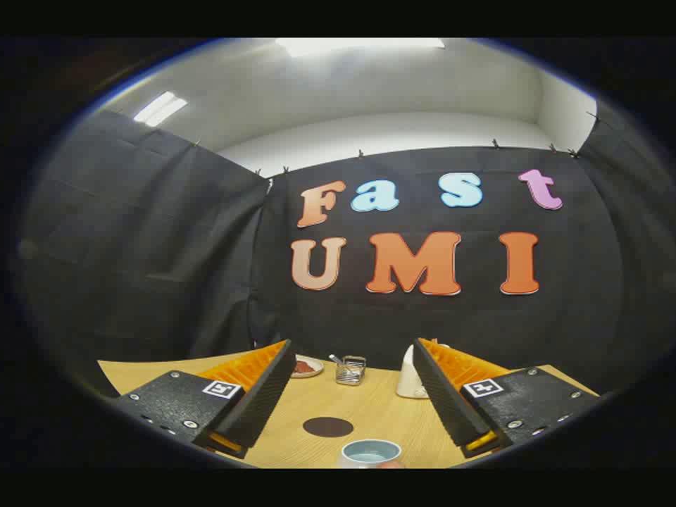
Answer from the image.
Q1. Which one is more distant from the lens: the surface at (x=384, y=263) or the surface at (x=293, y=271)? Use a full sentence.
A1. Ranking the surface at (x=384, y=263) and the surface at (x=293, y=271) by depth, the farther comes out as the surface at (x=293, y=271).

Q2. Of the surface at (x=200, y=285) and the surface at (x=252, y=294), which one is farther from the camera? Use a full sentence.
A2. For the surface at (x=252, y=294) versus the surface at (x=200, y=285), the deeper object is the surface at (x=252, y=294).

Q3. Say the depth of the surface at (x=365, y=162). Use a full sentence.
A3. The estimated depth of the surface at (x=365, y=162) from the camera is 1.189 m.

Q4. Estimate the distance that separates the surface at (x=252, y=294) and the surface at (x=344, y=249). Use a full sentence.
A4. A straight line from the surface at (x=252, y=294) to the surface at (x=344, y=249) would be 0.697 m long.

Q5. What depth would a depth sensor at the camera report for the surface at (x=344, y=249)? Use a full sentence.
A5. The camera is separated from the surface at (x=344, y=249) by 1.127 m.

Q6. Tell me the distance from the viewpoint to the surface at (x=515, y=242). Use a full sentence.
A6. In this image, the depth of the surface at (x=515, y=242) is roughly 0.716 m.

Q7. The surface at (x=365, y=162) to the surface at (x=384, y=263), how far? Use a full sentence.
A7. The segment joining the surface at (x=365, y=162) and the surface at (x=384, y=263) has a length of 0.661 m.

